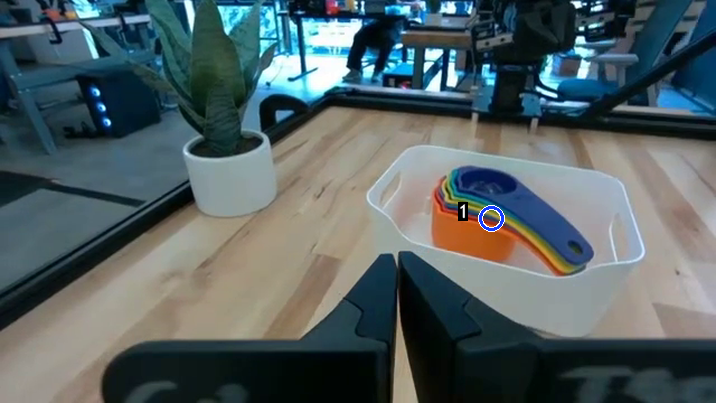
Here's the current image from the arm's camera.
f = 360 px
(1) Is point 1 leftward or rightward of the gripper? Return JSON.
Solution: {"result": "right"}
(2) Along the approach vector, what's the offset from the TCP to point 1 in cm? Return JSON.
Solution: {"result_cm": 16.9}
